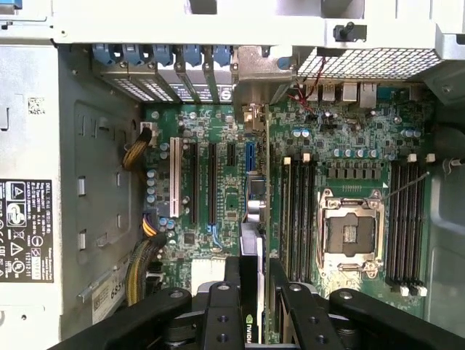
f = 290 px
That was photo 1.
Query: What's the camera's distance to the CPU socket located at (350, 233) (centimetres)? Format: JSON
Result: {"answer_cm": 32.2}
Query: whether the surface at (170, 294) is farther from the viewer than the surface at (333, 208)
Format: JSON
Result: {"answer": false}
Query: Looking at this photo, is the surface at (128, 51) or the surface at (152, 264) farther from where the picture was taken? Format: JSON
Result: {"answer": "surface at (152, 264)"}
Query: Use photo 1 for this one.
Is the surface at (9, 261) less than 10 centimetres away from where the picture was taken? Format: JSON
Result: {"answer": false}
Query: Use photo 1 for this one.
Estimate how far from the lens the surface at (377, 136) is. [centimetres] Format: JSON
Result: {"answer_cm": 31.7}
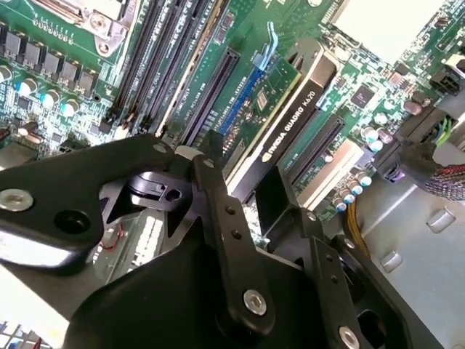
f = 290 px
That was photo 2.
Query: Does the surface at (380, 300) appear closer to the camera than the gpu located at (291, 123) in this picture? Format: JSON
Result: {"answer": true}
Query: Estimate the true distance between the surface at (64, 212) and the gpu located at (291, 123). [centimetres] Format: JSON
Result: {"answer_cm": 9.1}
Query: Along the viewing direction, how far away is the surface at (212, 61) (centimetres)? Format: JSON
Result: {"answer_cm": 17.3}
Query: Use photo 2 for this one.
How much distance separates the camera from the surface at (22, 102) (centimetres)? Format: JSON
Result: {"answer_cm": 18.3}
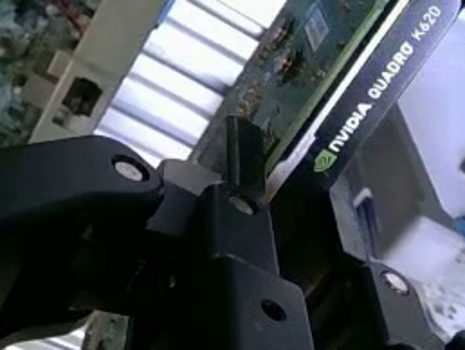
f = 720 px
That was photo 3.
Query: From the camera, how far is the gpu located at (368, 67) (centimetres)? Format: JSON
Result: {"answer_cm": 12.5}
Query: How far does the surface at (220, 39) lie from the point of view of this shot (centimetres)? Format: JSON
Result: {"answer_cm": 39.8}
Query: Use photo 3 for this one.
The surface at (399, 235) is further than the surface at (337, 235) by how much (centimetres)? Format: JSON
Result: {"answer_cm": 17.1}
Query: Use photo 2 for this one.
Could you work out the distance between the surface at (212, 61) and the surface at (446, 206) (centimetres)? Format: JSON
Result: {"answer_cm": 16.1}
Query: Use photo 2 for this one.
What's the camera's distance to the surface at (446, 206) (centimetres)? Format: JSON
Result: {"answer_cm": 16.5}
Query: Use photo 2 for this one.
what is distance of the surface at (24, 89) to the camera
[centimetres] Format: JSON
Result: {"answer_cm": 17.2}
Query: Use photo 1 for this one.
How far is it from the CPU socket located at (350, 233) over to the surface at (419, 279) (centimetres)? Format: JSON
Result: {"answer_cm": 9.5}
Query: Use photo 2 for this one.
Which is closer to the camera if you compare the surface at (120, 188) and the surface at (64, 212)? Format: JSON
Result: {"answer": "surface at (64, 212)"}
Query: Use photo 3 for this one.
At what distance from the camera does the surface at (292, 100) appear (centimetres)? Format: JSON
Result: {"answer_cm": 13.4}
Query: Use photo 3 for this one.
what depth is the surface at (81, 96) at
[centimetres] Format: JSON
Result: {"answer_cm": 22.7}
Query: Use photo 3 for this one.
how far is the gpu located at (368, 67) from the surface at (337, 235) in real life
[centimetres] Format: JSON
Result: {"answer_cm": 3.0}
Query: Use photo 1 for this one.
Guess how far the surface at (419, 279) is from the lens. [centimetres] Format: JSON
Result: {"answer_cm": 32.2}
